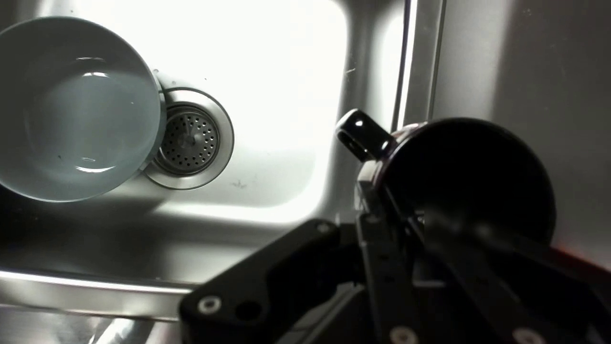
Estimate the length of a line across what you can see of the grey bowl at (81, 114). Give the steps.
Actual size ≈ 17.7 cm
Edge pixels: (83, 20), (83, 199)
Size in pixels = 199 - 20 = 179 px
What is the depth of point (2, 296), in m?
0.266
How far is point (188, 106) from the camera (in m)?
0.414
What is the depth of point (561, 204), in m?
0.299
